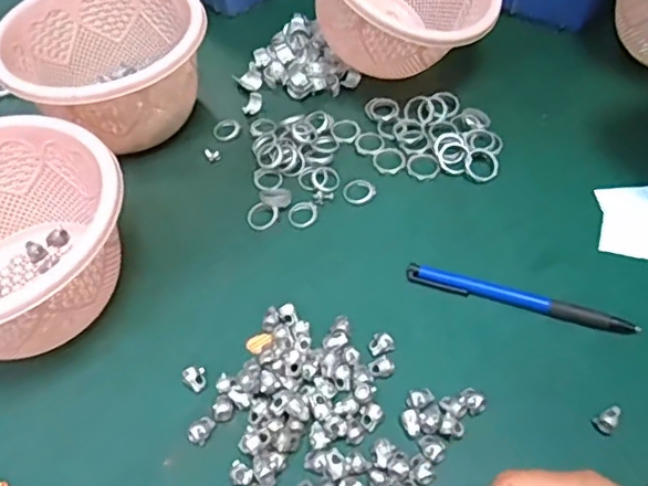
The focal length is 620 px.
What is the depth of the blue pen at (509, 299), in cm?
38.9
